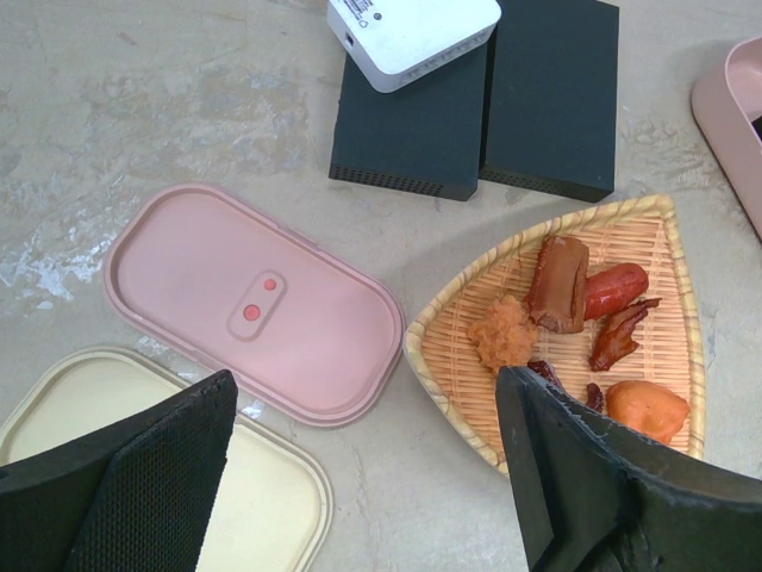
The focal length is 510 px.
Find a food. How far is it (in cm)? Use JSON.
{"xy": [556, 294], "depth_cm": 31.1}
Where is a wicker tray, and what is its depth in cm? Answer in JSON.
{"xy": [626, 229], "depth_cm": 35.9}
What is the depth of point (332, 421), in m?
0.319
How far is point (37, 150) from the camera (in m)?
0.320
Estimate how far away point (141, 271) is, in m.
0.313
